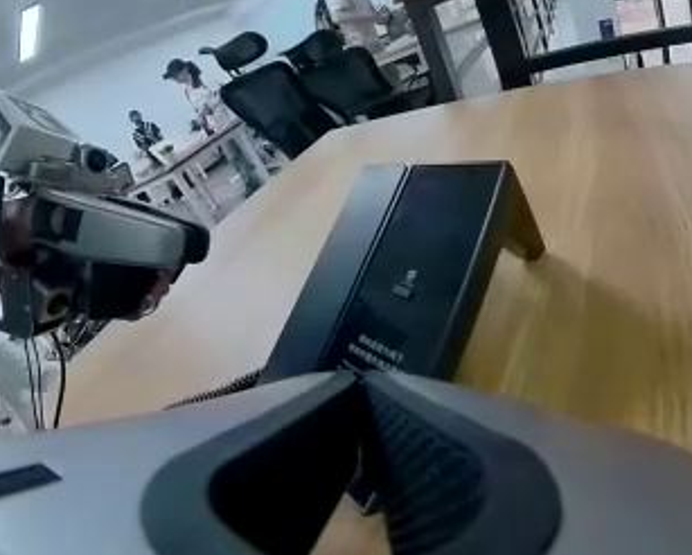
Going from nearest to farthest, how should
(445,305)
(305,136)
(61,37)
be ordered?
(445,305) → (305,136) → (61,37)

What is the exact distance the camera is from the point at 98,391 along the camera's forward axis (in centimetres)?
38.2

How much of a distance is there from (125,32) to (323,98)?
180.01 inches

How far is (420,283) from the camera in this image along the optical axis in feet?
0.579

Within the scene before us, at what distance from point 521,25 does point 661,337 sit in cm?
63.2

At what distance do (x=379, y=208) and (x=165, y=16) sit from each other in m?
6.020

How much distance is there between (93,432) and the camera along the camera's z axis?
6.2 cm

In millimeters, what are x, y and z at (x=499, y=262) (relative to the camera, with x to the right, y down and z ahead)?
(119, -8, 252)

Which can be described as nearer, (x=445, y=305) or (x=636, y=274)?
(x=445, y=305)

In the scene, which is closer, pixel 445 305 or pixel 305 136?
pixel 445 305

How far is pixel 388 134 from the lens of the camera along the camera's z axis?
1.931 feet

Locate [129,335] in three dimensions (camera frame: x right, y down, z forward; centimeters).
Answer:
(-31.1, 9.3, 45.9)

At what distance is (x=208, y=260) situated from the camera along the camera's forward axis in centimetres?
52.7

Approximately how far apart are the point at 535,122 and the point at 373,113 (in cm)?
125.2

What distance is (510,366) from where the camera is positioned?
0.192 meters

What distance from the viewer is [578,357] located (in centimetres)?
17.4

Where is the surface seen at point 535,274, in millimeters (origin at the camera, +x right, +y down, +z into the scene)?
(135, 2, 227)

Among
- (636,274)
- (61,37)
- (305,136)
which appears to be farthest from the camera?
(61,37)

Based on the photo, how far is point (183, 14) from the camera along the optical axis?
4.070 m

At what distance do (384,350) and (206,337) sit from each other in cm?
25.6

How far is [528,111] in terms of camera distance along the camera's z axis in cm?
41.0

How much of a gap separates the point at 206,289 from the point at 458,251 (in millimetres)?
377

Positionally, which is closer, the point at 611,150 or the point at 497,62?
the point at 611,150
